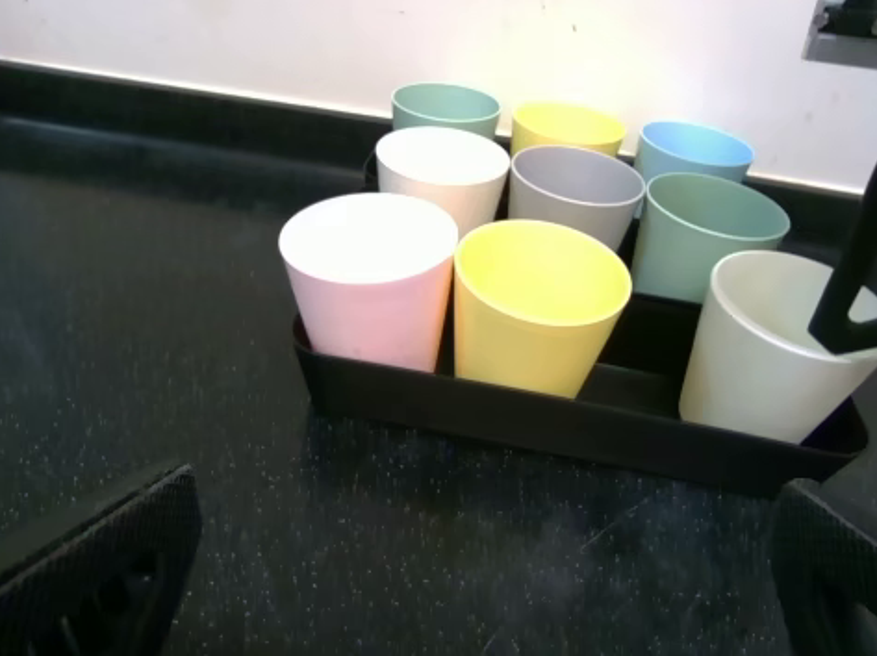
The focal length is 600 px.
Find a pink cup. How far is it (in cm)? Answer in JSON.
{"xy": [368, 245], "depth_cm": 29.0}
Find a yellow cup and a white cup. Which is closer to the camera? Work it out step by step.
Yellow cup: at (542, 278), depth: about 29.7 cm
White cup: at (768, 384), depth: about 24.4 cm
Comparison: 24.4 < 29.7
Closer to the camera: white cup
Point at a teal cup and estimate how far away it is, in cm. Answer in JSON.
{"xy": [714, 212], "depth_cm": 35.2}
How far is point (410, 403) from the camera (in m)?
0.27
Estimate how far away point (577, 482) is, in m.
0.28
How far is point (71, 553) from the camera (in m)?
0.08
